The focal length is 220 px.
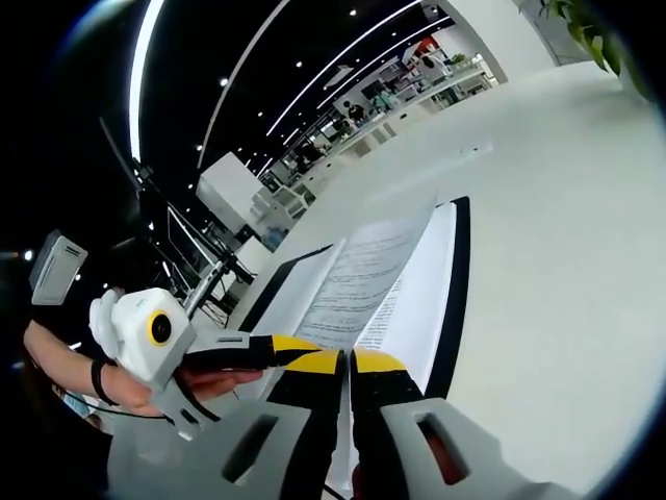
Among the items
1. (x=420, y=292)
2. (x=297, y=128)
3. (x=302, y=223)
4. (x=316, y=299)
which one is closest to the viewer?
(x=420, y=292)

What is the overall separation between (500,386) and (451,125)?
0.62m

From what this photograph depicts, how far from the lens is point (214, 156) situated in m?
4.02

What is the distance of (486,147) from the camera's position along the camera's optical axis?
0.899 ft

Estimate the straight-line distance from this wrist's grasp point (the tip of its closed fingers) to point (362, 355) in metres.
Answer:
0.03

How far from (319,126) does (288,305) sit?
18.491 feet

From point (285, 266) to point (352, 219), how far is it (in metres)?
0.22

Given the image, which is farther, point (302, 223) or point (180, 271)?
point (180, 271)

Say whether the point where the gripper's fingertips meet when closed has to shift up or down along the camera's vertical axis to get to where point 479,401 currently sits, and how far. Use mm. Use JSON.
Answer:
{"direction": "down", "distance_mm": 24}

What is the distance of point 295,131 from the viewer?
5.04 meters

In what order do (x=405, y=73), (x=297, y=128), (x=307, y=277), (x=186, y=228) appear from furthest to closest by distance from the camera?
(x=297, y=128), (x=405, y=73), (x=186, y=228), (x=307, y=277)

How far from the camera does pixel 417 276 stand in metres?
0.20

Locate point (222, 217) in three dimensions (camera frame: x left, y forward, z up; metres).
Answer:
(2.675, 4.366, 0.844)

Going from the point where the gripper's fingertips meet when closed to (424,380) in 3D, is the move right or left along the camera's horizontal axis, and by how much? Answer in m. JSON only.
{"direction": "right", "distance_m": 0.050}

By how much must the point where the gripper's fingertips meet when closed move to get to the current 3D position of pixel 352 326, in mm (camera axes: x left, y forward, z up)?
(-6, 82, -8)

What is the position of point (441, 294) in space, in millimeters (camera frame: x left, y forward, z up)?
(-81, 164, -32)

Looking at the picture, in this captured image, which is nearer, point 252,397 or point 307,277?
point 252,397

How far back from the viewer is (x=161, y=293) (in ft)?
0.40

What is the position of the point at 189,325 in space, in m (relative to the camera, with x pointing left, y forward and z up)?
(0.131, 0.150, -0.061)

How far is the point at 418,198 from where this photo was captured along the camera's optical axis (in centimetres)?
31.7

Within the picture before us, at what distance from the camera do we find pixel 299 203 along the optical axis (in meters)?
3.28

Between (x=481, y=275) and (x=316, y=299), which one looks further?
(x=316, y=299)

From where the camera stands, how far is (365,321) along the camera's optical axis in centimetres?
20.0

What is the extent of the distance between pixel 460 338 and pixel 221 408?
37.0 cm

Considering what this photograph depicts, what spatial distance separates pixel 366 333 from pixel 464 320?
86 millimetres

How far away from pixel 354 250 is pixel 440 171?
20.3cm

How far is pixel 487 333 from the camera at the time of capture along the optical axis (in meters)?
0.12
